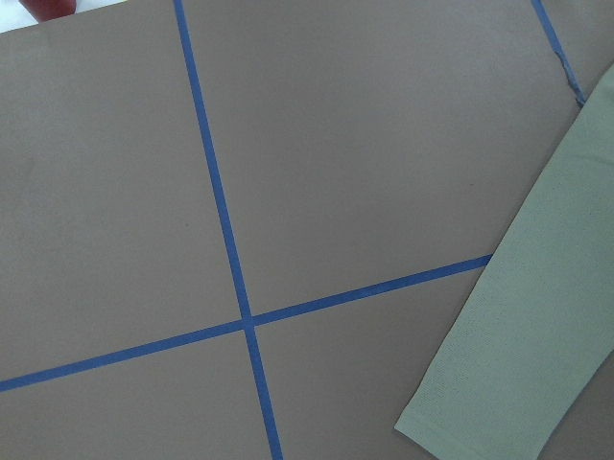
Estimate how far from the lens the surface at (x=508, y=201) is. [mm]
460mm

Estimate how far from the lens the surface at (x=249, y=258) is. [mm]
456mm

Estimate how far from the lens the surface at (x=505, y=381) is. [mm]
422mm

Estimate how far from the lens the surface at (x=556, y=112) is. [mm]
479mm

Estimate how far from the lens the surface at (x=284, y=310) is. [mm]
444mm

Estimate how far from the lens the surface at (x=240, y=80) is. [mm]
499mm

